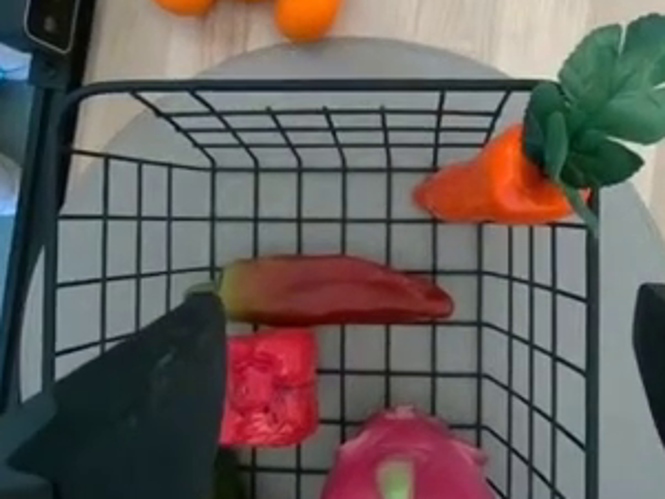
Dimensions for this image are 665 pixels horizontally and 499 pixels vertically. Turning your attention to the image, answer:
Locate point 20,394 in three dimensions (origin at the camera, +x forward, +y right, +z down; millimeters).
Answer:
(426, -181, 84)

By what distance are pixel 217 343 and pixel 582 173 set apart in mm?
183

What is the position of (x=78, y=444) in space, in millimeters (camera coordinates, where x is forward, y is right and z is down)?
(64, -22, 17)

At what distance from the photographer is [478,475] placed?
1.149 ft

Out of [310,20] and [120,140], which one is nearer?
[310,20]

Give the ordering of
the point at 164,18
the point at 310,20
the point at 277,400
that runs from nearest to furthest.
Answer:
the point at 277,400 → the point at 310,20 → the point at 164,18

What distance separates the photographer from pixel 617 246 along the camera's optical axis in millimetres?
391

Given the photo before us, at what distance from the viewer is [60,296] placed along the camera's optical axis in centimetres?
42.3

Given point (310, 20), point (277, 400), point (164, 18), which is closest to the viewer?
point (277, 400)

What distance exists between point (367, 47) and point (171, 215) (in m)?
0.149

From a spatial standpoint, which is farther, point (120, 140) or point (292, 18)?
point (120, 140)

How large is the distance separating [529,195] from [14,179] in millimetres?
1037

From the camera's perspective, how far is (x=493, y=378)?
0.389 metres

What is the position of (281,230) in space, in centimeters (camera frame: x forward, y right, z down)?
(41.3, -2.9, -1.1)

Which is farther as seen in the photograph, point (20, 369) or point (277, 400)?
point (20, 369)

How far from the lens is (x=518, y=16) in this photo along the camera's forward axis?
0.397 m

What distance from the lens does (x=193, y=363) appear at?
0.294ft

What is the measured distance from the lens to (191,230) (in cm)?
41.8

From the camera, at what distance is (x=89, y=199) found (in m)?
0.426

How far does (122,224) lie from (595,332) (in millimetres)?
272

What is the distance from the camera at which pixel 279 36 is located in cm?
41.3

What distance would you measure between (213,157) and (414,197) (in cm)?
11.9

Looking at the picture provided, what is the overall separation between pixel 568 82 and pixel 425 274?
183 millimetres
